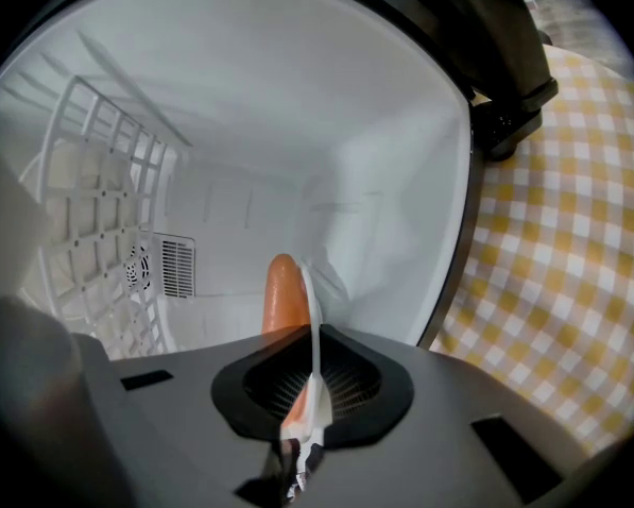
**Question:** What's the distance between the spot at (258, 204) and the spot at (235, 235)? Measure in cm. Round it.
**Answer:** 5 cm

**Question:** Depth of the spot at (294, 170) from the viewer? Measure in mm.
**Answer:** 177 mm

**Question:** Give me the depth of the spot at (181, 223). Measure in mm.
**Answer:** 162 mm

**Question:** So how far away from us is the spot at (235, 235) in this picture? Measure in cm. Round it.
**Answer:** 19 cm

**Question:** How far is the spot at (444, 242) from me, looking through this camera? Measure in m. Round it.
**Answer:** 0.05 m

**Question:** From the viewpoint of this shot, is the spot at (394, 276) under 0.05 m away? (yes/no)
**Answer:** no

